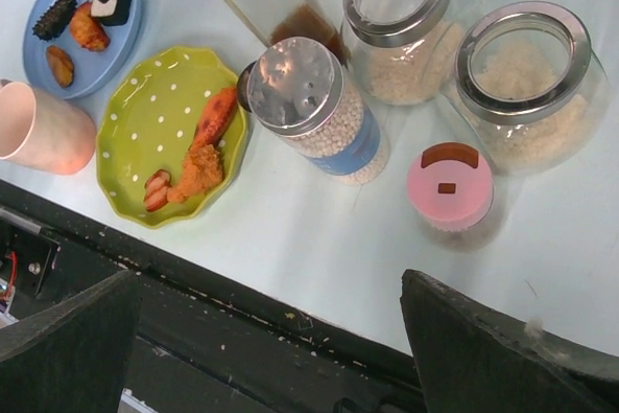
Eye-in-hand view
Planning a pinch grasp: is the silver-lidded jar seen at (303, 95) narrower than the 3.4 centimetres finger gap? -> nope
Of the two, the cup and the silver-lidded jar seen at (303, 95), which one is farther back? -> cup
Find the distance between the pink-lidded jar seen at (451, 186) and the camera. [cm] Leave out the unit. -> 25.5
Distance, the pink-lidded jar seen at (451, 186) to the silver-lidded jar seen at (303, 95)? [cm] Leave out the unit. -> 9.9
